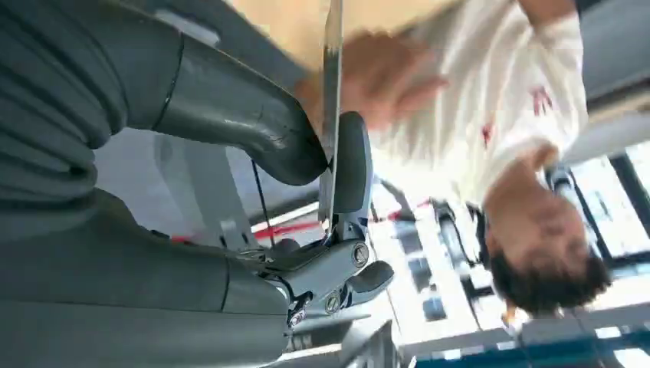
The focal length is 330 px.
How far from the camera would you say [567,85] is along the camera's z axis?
0.739m

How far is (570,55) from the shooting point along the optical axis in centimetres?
74.2

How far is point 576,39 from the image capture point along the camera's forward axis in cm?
74.6

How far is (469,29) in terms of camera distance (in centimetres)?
68.8

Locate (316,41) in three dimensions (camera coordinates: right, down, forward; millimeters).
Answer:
(-14, -230, 523)

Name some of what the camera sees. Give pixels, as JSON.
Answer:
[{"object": "thin card", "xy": [331, 100]}]

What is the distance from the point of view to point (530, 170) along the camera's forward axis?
2.241ft

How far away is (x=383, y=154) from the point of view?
0.707 m

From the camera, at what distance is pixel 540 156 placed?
0.718 meters

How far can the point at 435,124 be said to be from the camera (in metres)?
0.685
